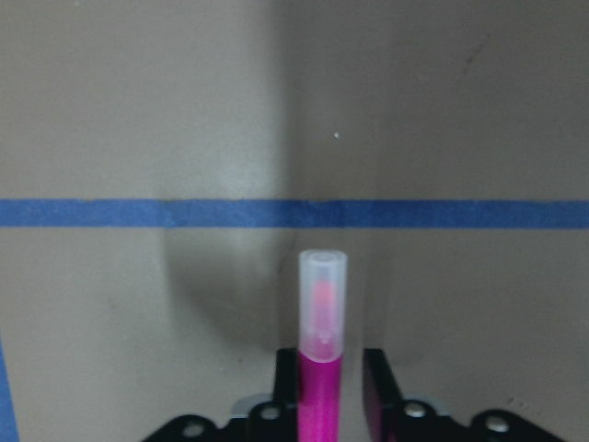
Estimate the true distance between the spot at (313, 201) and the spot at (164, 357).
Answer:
8.1cm.
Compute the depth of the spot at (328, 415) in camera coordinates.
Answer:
14.5cm.
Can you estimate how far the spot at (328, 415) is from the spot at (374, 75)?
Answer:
11.4cm.
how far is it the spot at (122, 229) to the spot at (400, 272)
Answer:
9.9cm.
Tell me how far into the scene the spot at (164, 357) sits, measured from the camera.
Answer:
16.0cm.
